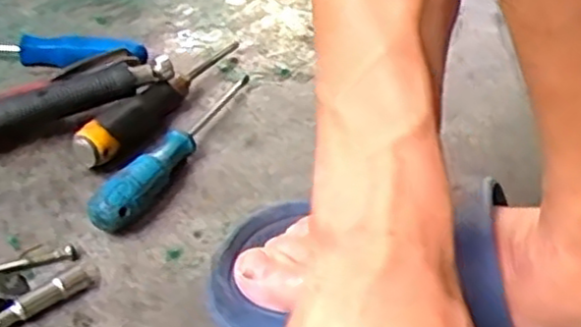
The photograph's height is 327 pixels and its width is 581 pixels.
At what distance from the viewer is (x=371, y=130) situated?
0.295 m

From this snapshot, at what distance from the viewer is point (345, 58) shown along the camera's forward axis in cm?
30.7

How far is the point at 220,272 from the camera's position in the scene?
1.274 feet

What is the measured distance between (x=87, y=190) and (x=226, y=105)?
5.36 inches

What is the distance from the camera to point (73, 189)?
46.7cm

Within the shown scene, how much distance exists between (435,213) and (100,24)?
1.470 feet

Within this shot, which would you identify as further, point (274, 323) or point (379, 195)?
point (274, 323)

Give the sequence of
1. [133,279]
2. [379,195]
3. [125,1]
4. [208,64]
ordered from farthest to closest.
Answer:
1. [125,1]
2. [208,64]
3. [133,279]
4. [379,195]

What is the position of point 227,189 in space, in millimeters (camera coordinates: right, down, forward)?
(-43, 17, 487)

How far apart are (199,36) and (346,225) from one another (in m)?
0.391

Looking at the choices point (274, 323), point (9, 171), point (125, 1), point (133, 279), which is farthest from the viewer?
point (125, 1)

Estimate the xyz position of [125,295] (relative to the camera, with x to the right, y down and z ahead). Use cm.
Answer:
(-9.4, 7.5, 40.4)

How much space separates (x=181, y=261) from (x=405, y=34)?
0.207 metres

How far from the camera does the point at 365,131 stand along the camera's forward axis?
296 millimetres

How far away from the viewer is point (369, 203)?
283 millimetres

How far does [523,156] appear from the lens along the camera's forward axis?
1.931 ft

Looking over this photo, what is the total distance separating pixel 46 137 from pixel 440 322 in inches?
13.09

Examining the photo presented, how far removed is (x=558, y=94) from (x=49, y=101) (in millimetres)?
344

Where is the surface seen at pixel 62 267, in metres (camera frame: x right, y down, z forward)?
(-0.133, 0.061, 0.415)

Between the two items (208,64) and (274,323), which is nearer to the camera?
(274,323)

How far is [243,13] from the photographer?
0.681 metres

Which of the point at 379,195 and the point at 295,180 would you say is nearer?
the point at 379,195

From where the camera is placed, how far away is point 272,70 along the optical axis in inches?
24.02
